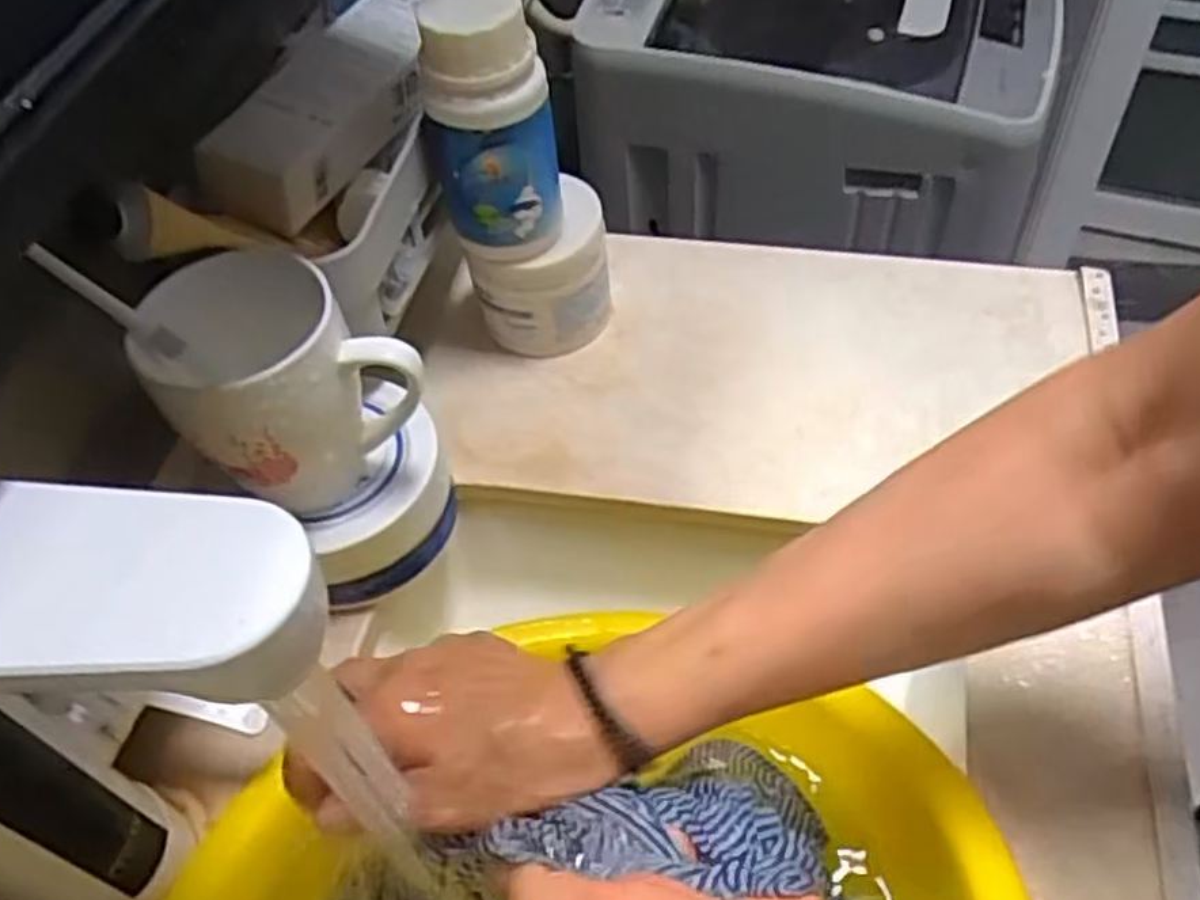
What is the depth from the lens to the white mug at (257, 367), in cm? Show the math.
Opposite edges: (146, 294), (367, 477)
Physical size across the line of sight ≈ 12.8 cm
Size in pixels = √((367 − 146)² + (477 − 294)²) = 287 px
Focal length ≈ 950 px
Distance = focal length × physical size / size in pixels = 950 × 12.8 / 287 = 42.4 cm
